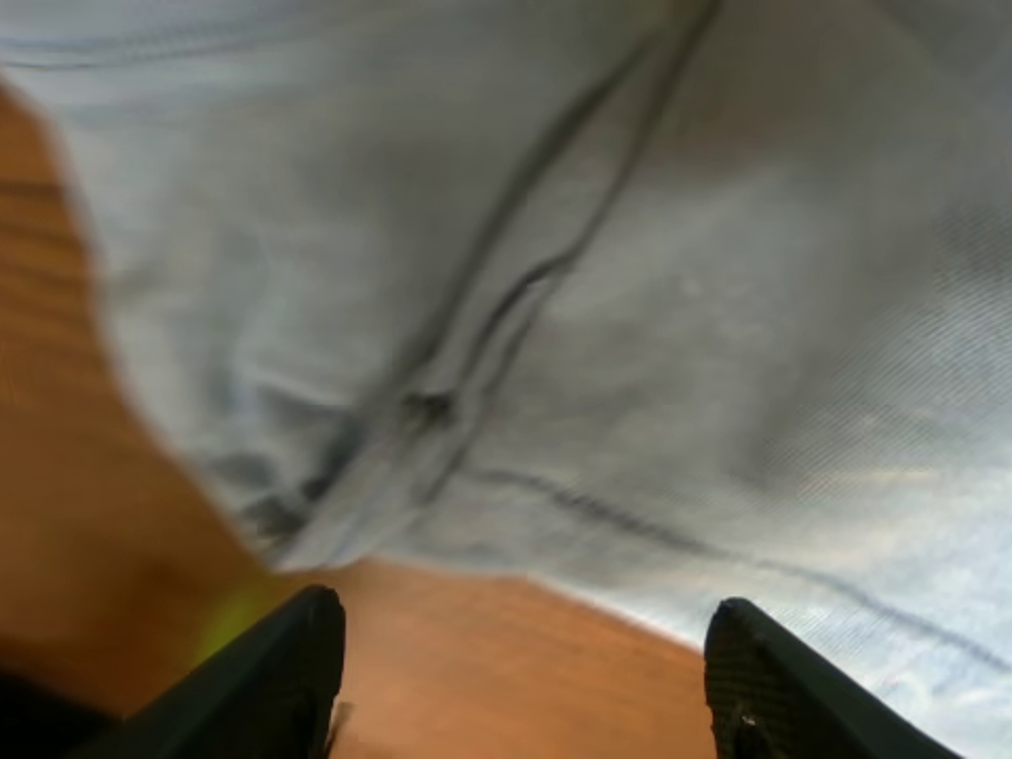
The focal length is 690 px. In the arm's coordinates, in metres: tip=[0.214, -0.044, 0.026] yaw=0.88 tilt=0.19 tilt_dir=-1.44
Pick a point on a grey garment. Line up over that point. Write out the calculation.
Grey garment: pixel (633, 304)
Where the gripper would land: (549, 469)
Gap right in the picture ~ 0.012 m
Gap up in the picture ~ 0.033 m
Picture right, in the arm's axes = (cos(yaw), sin(yaw)) = (cos(0.88), sin(0.88)) = (0.637, 0.771)
Picture up, in the arm's axes = (-sin(yaw), cos(yaw)) = (-0.771, 0.637)
Move = gap right * picture right + gap up * picture up = 0.012 * (0.637, 0.771) + 0.033 * (-0.771, 0.637) = (-0.018, 0.030) m
Target = tip + move = (0.214, -0.044) + (-0.018, 0.030) = (0.196, -0.014) m
Length of the move = sqrt((-0.018)**2 + 0.030**2) = 0.035 m
Lined up to begin with (within 0.02 m)? 0.035 >= 0.02, so no
